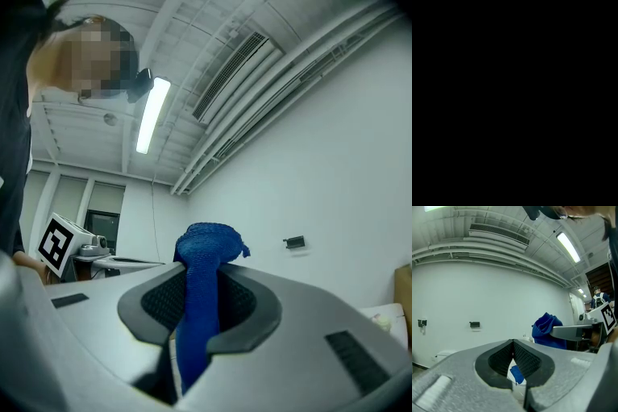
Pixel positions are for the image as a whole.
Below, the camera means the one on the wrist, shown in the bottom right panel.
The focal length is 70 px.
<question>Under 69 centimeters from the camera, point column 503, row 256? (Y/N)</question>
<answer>N</answer>
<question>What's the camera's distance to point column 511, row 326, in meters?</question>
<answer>1.358 meters</answer>
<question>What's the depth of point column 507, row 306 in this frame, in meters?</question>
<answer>1.400 meters</answer>
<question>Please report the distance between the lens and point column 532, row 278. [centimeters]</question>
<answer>197.5 centimeters</answer>
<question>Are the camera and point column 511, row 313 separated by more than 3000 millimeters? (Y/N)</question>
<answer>N</answer>
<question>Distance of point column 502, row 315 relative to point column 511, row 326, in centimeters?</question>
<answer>30.6 centimeters</answer>
